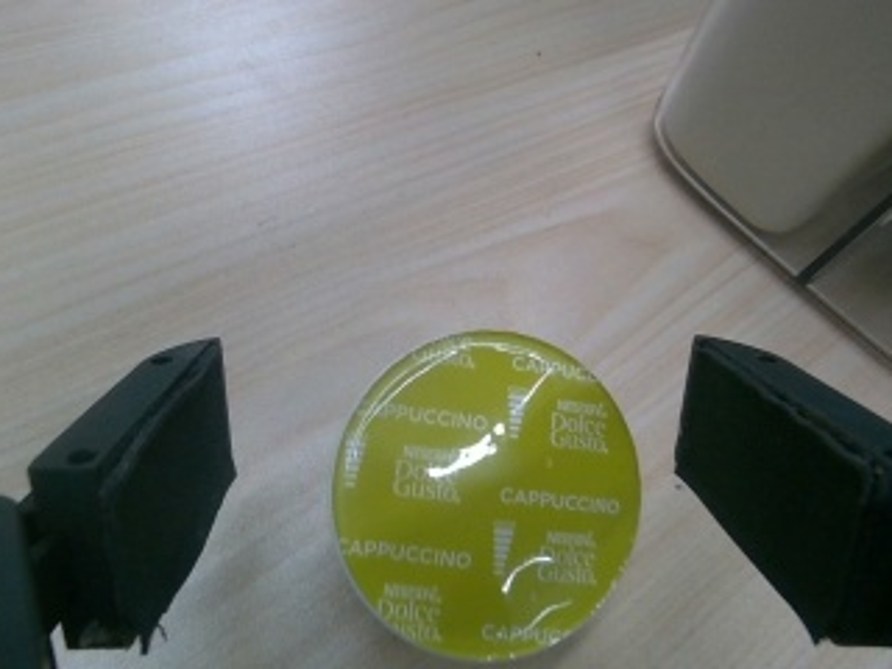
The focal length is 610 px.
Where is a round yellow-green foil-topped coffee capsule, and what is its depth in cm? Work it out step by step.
Pixel: (489, 497)
Opposite edges: (335, 496), (639, 496)
Size in the image = 639 - 335 = 304 px
Actual size ~ 5.3 cm
Distance from the camera = focal length * actual size / size in the image = 610 * 5.3 / 304 = 10.6 cm
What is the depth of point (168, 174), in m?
0.177
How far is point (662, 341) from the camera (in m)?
0.166
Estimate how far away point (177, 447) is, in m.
0.077
